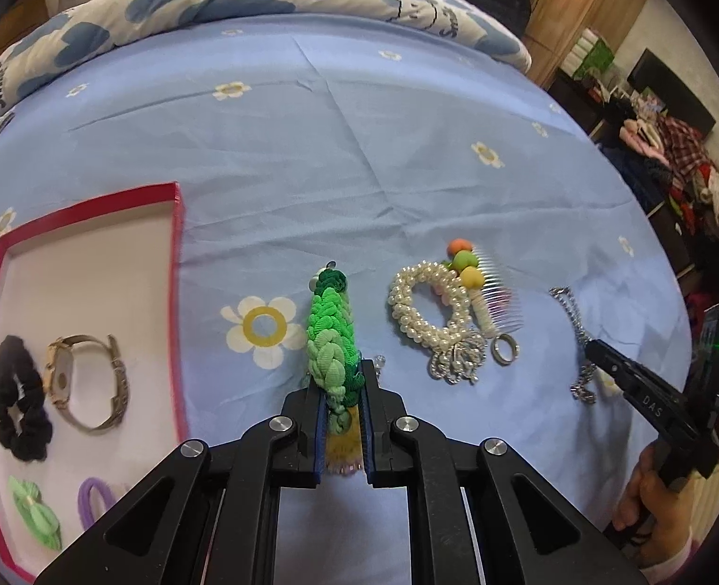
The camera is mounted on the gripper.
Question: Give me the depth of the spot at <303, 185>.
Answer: 21.8 cm

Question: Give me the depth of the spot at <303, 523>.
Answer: 11.5 cm

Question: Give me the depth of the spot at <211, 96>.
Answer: 25.2 cm

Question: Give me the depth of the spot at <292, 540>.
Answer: 10.9 cm

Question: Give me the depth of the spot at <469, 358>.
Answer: 18.3 cm

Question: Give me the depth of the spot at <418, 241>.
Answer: 22.1 cm

